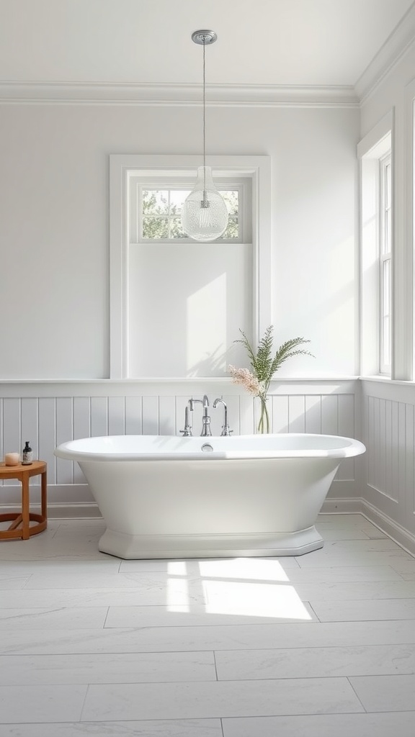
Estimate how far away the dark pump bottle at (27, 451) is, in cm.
375.0
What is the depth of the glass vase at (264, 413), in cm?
398.8
